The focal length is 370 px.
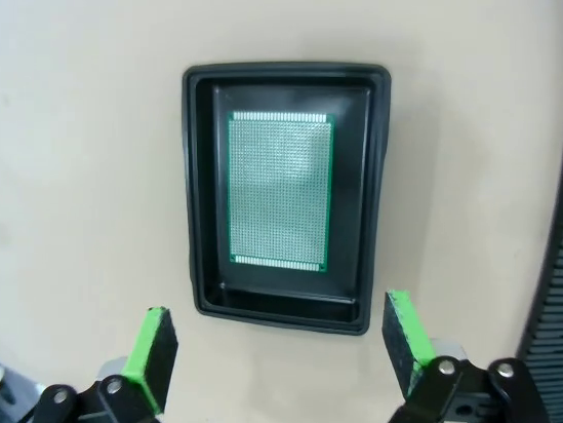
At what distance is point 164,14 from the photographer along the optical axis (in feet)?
0.85

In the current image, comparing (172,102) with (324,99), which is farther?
(172,102)

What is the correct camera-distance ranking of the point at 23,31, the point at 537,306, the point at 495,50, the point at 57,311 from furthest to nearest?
the point at 57,311, the point at 23,31, the point at 537,306, the point at 495,50

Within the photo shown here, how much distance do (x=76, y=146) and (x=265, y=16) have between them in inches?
8.16

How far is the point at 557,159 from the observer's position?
0.22 meters

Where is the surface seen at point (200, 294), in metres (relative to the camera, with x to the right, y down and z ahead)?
(-0.065, 0.066, 0.287)

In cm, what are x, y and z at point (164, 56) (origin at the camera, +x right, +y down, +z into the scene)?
(-9.4, -12.2, 26.8)

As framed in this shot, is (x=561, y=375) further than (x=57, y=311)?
No

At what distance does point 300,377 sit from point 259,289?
0.322 ft

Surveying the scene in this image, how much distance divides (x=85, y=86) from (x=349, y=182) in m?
0.24

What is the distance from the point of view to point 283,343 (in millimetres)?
315

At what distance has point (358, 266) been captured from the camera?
27.5cm

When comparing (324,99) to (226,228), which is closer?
(324,99)

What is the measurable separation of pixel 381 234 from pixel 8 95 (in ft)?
1.32

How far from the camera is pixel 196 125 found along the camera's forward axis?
0.25 meters

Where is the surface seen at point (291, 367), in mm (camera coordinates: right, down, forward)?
(8, 142, 321)

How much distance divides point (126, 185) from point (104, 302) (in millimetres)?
136

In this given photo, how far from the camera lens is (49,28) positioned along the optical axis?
284 millimetres

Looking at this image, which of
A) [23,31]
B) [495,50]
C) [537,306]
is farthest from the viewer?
[23,31]

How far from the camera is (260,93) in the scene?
259 mm

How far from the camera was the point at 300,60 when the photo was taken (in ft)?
0.81

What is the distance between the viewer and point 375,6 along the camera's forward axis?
0.23 metres

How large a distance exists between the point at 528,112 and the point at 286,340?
27.0cm
